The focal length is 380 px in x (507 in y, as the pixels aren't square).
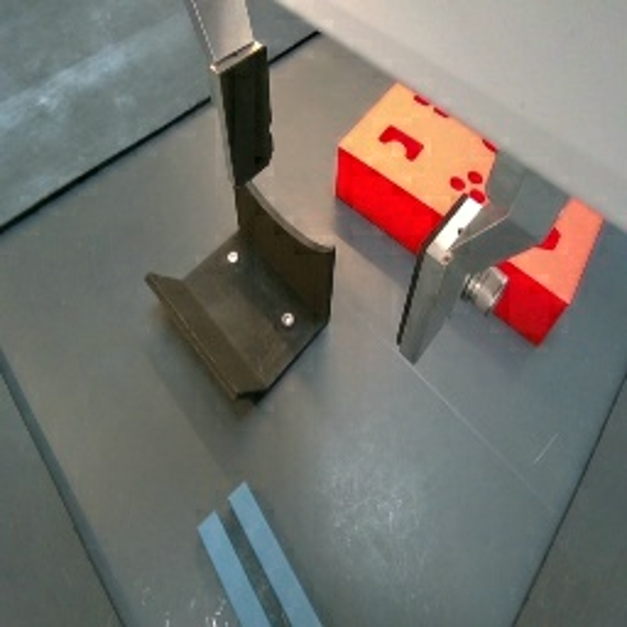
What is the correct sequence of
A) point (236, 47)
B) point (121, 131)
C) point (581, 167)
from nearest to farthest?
point (581, 167) < point (236, 47) < point (121, 131)

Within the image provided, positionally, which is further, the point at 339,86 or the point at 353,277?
the point at 339,86

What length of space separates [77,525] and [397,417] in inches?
9.65

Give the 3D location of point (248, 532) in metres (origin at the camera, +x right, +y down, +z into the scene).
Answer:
(-0.039, 0.110, 0.255)

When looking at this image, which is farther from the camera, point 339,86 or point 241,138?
point 339,86

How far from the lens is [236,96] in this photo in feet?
0.489

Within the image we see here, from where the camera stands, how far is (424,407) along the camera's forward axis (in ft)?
1.024

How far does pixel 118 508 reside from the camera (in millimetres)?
274

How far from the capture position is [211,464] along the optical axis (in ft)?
0.949

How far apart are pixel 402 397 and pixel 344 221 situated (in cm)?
15.7

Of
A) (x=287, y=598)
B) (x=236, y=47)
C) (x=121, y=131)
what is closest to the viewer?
(x=236, y=47)

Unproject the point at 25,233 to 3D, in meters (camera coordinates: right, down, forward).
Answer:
(-0.288, -0.061, 0.388)

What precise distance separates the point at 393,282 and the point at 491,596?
204 millimetres

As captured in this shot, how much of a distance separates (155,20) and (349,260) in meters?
0.325

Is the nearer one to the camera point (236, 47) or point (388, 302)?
point (236, 47)

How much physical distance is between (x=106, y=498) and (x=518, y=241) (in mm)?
294

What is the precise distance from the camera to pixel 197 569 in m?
0.258

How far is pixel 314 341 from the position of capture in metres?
0.338

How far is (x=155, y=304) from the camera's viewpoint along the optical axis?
0.352 metres

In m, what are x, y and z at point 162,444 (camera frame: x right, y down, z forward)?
(-0.111, 0.076, 0.295)

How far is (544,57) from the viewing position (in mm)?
58

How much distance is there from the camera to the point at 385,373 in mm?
325

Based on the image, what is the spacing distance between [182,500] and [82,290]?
0.618 feet
